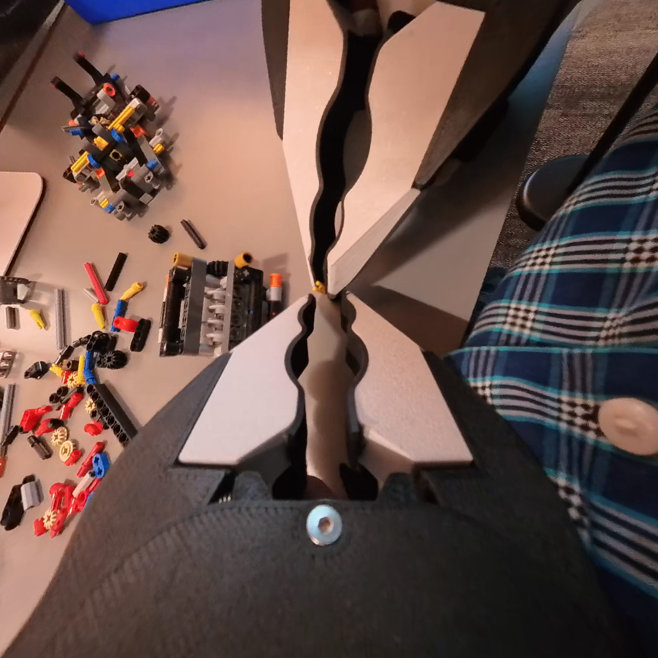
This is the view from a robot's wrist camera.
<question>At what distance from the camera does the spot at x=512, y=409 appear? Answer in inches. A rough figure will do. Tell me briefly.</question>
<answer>Looking through the camera, the spot at x=512, y=409 is about 3 inches away.</answer>
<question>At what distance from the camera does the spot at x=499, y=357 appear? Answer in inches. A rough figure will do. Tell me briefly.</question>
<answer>Looking through the camera, the spot at x=499, y=357 is about 3 inches away.</answer>
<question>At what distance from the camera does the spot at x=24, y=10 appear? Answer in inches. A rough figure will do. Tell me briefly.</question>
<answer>Looking through the camera, the spot at x=24, y=10 is about 15 inches away.</answer>
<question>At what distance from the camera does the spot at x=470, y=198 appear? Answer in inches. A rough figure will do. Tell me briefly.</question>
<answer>Looking through the camera, the spot at x=470, y=198 is about 6 inches away.</answer>
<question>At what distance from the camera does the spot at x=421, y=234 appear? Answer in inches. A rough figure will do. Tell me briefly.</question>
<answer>Looking through the camera, the spot at x=421, y=234 is about 6 inches away.</answer>
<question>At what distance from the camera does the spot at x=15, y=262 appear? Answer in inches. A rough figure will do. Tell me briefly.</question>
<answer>Looking through the camera, the spot at x=15, y=262 is about 11 inches away.</answer>
